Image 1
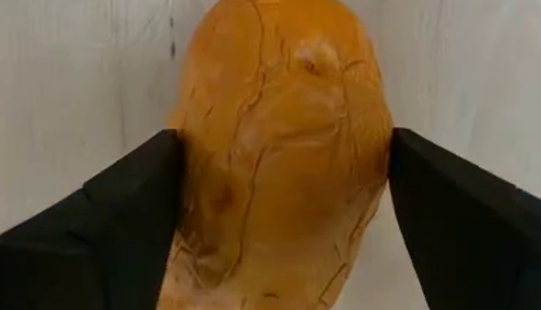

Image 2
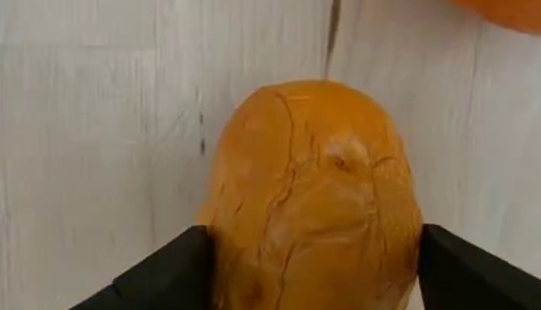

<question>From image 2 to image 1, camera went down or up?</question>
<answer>down</answer>
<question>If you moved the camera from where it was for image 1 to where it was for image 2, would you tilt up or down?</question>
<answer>up</answer>
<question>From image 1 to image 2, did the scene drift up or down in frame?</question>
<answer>down</answer>
